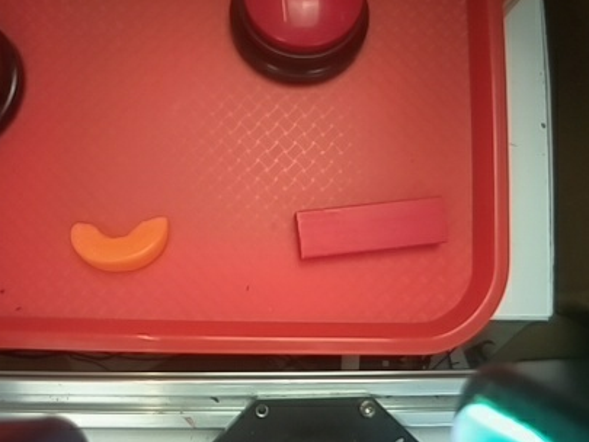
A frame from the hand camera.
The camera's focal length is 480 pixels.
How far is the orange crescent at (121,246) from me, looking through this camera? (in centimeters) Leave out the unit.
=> 28.1
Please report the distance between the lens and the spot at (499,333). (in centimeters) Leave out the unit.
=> 29.9
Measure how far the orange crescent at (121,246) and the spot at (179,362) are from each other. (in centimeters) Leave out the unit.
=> 7.8
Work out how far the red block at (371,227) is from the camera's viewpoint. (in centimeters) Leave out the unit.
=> 28.9
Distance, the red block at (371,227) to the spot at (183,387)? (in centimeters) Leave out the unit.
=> 14.5
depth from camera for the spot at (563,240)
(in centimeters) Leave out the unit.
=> 31.0
